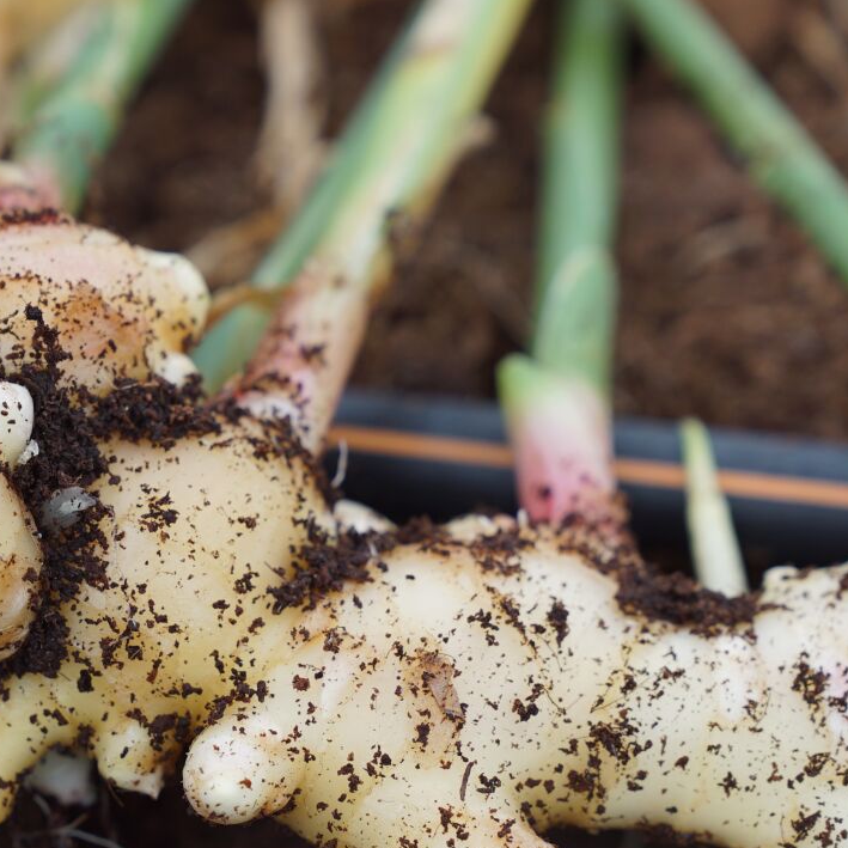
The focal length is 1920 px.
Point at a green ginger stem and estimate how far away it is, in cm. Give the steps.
Position in the image: (709, 517)
Edges: (688, 419), (726, 595)
Span in the image = √((726 − 688)² + (595 − 419)²) = 180 px
True span ≈ 2.6 cm
Distance = focal length × true span / span in the image = 1920 × 2.6 / 180 = 27.7 cm
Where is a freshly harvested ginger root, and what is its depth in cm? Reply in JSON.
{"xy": [347, 687], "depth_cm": 23.4}
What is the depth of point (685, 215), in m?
0.39
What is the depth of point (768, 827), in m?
0.24
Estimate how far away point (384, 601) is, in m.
0.24
